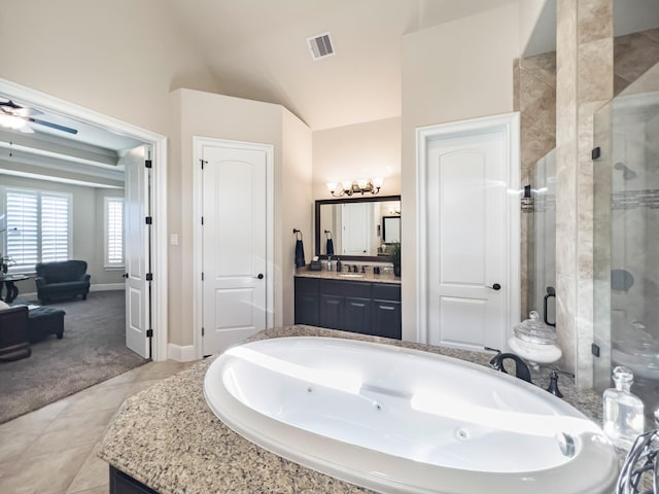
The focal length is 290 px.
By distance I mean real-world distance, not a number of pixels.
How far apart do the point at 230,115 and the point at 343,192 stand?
163 cm

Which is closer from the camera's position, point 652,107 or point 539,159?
point 652,107

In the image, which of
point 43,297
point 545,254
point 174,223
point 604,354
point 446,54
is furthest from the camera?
point 43,297

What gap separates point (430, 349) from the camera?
5.13ft

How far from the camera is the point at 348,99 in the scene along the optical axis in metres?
3.47

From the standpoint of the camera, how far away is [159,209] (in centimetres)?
295

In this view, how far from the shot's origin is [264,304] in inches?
128

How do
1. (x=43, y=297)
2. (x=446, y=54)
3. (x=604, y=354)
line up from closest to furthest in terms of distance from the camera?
(x=604, y=354), (x=446, y=54), (x=43, y=297)

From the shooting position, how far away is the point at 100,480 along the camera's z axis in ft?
5.24

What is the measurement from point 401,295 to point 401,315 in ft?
0.68

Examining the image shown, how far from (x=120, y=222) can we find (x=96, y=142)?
106 inches

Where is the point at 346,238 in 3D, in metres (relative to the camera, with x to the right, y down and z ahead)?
(0.23, -0.12, 3.83)

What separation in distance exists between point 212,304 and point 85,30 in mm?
2614

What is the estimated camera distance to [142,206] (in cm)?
305

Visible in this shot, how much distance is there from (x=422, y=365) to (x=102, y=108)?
316 centimetres

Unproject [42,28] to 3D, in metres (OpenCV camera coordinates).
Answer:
(-2.07, -1.58, 2.06)

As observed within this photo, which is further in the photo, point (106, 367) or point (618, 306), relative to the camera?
point (106, 367)

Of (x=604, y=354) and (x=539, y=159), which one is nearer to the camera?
(x=604, y=354)

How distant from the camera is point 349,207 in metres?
3.79

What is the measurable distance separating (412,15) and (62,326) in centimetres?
531

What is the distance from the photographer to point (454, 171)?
257cm

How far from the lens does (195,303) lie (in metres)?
3.04

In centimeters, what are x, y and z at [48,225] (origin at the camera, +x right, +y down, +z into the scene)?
(-599, -45, 609)
